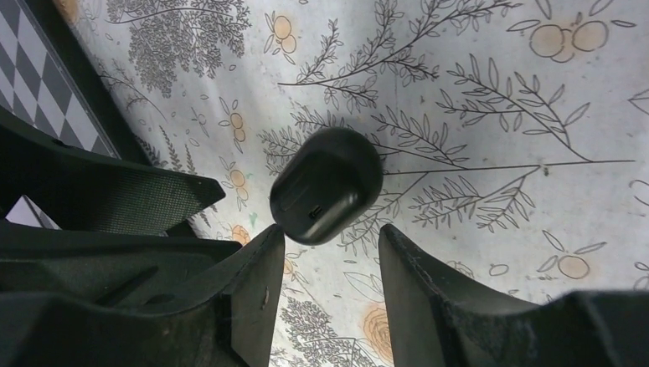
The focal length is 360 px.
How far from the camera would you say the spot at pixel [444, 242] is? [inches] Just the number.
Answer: 5.9
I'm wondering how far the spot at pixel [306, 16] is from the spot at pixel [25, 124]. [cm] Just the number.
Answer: 13.9
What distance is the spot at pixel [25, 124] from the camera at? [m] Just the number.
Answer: 0.170
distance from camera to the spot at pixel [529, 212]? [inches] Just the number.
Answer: 5.0
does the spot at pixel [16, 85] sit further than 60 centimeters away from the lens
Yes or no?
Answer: No.
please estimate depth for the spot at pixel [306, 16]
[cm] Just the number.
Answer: 15.2
